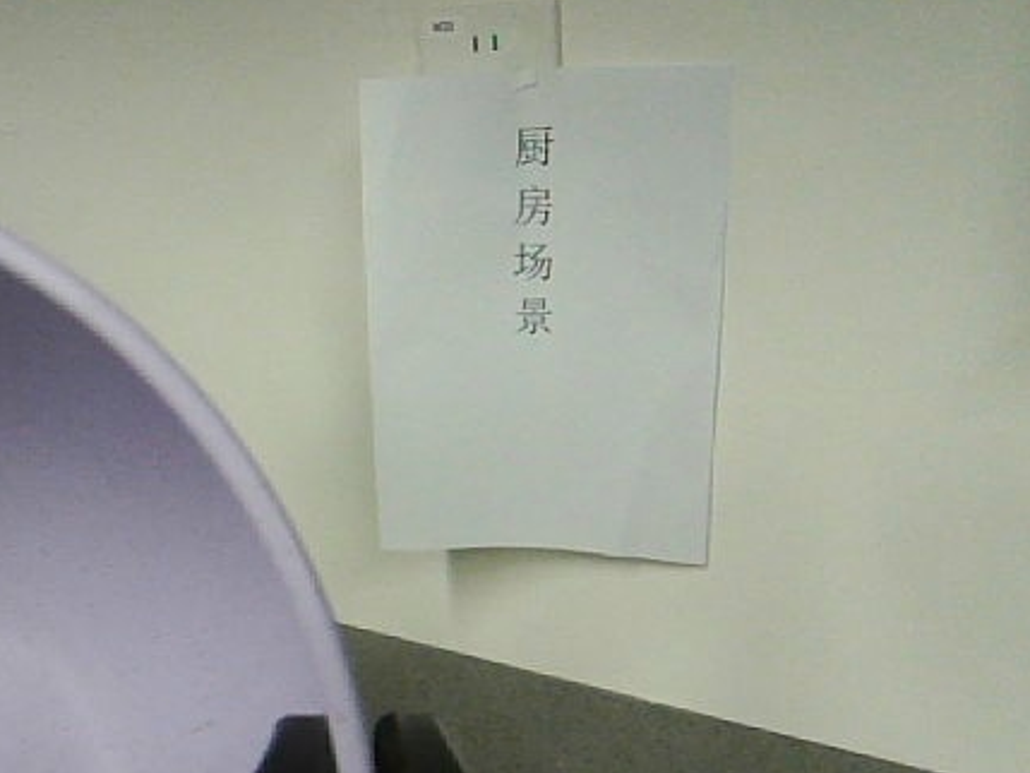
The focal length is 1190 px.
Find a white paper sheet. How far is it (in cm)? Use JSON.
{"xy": [541, 212], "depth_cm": 68.2}
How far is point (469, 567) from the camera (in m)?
0.85
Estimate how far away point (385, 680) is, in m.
0.86
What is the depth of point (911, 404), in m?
0.64
